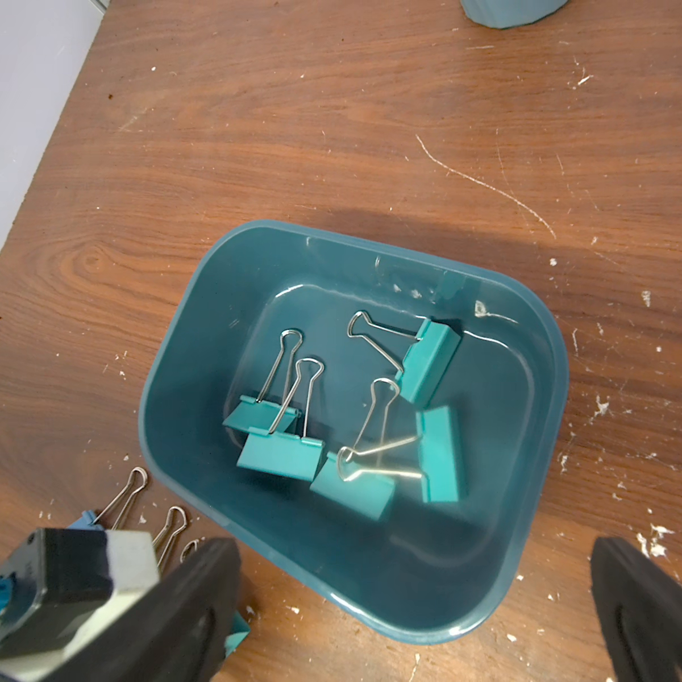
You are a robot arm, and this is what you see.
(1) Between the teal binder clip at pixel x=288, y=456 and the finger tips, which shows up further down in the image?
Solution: the finger tips
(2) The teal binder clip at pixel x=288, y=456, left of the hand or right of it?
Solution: left
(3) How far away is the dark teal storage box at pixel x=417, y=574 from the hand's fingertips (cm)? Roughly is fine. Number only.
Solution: 15
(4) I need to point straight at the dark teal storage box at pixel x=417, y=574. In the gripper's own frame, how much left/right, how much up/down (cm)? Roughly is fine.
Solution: 1 right; 12 down
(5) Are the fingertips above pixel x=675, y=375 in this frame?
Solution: no
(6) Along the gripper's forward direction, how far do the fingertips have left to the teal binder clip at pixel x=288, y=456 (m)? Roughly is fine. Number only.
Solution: 0.14
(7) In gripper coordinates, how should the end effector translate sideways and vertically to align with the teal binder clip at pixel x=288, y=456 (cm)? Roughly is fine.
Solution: 7 left; 9 down
